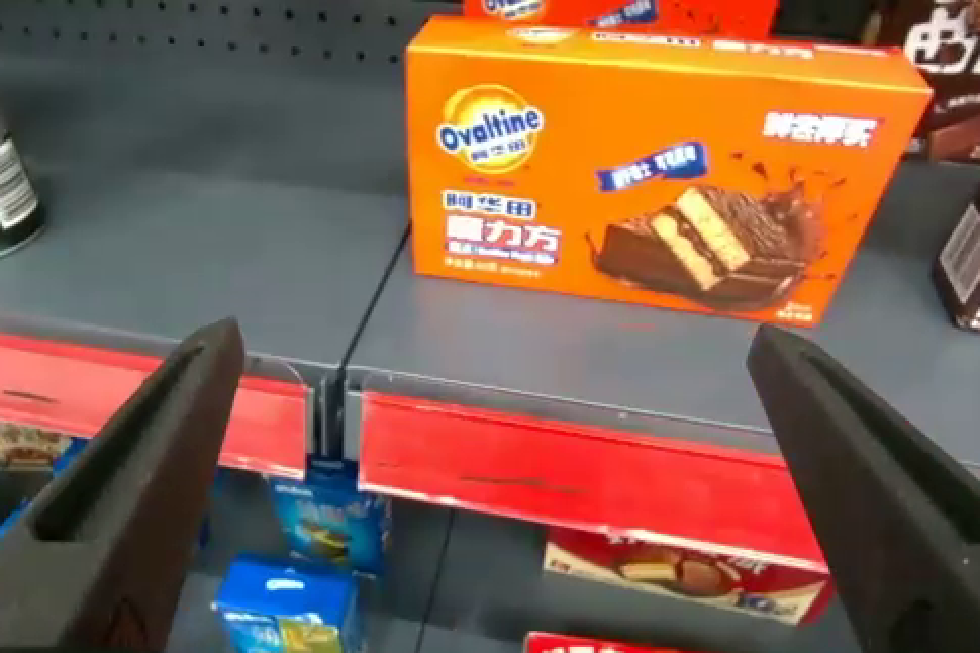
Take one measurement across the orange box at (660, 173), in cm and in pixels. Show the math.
Actual size ~ 17.3 cm
Edges: (408, 155), (881, 189)
Apparent size = sqrt((881 - 408)**2 + (189 - 155)**2) = 474 px
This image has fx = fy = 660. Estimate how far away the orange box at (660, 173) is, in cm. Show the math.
Depth = focal length * actual size / apparent size = 660 * 17.3 / 474 = 24.1 cm
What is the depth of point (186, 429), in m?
0.096
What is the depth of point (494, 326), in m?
0.272
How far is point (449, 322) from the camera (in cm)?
27.3
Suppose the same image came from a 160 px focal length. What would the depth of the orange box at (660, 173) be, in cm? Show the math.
Depth = focal length * actual size / apparent size = 160 * 17.3 / 474 = 5.8 cm
